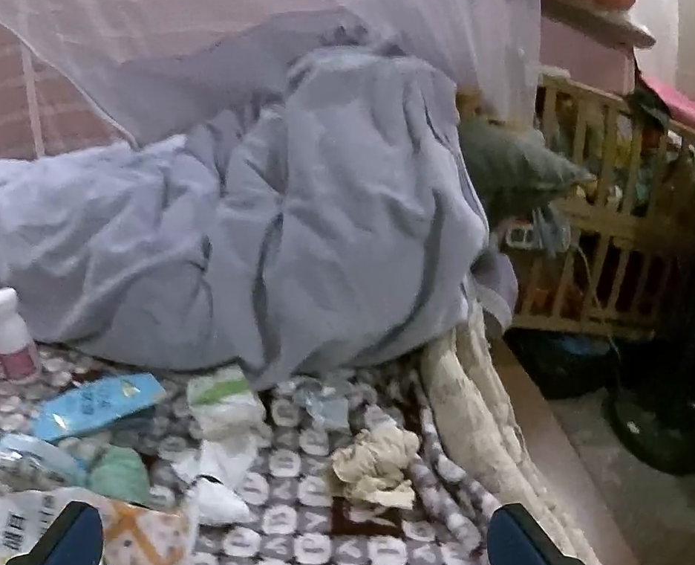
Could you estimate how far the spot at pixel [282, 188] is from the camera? roughly 43.4 cm
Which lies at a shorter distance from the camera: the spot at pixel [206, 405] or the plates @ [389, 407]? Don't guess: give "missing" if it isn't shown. missing
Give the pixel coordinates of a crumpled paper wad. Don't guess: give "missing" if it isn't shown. [374, 465]
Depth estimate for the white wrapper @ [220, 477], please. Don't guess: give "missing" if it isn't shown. roughly 30.2 cm
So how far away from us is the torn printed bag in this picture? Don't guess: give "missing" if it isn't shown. roughly 18.8 cm
